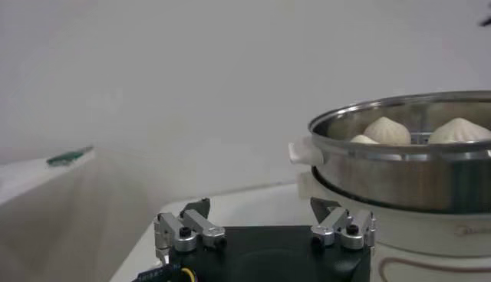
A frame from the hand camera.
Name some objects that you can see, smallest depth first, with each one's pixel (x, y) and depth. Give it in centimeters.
white steamed bun: [458, 129], 34.2 cm
white steamed bun: [360, 139], 37.0 cm
white steamed bun: [383, 130], 41.8 cm
green object: [67, 158], 53.3 cm

